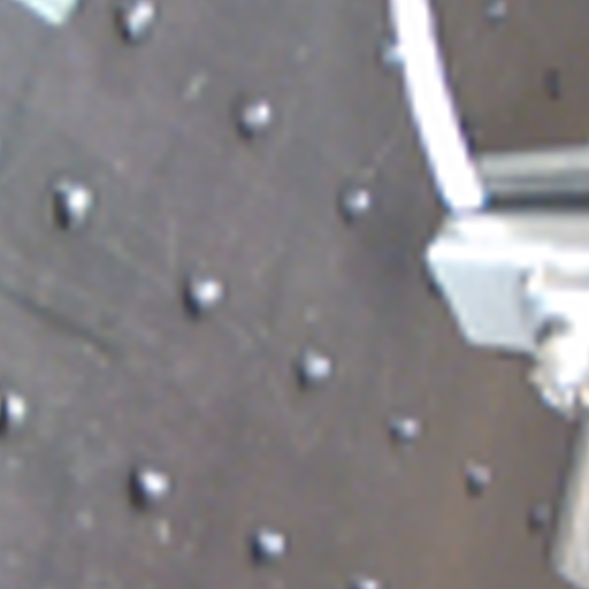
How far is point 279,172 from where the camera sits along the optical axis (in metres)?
0.14

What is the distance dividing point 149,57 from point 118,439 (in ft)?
0.15

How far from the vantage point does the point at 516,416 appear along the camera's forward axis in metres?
0.18

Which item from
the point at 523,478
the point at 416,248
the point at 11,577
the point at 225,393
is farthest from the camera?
the point at 523,478

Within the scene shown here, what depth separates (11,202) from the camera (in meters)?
0.11

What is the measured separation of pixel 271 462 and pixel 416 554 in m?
0.04

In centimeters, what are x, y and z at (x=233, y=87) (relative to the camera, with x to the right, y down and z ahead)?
(-1.0, -2.6, 13.3)

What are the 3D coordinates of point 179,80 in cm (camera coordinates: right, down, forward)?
(-1.9, -2.6, 12.7)

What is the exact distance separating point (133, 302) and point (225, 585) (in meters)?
0.04

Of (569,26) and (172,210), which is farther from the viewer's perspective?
(569,26)

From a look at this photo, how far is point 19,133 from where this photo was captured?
4.36 inches

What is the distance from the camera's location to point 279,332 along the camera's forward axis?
139 millimetres

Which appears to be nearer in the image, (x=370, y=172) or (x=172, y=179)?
(x=172, y=179)

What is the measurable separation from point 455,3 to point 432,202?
0.111 ft

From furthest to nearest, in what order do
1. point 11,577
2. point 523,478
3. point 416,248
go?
point 523,478 > point 416,248 > point 11,577

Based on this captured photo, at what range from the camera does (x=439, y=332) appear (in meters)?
0.16

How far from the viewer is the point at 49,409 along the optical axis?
11.4 centimetres

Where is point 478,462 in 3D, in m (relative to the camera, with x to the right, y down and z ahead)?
(0.040, 0.028, 0.171)

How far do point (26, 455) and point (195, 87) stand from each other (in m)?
0.05

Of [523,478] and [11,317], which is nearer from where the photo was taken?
[11,317]

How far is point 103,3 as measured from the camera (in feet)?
0.39

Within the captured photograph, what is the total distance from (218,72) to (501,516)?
0.324 feet

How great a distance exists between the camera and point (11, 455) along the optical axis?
0.11 metres
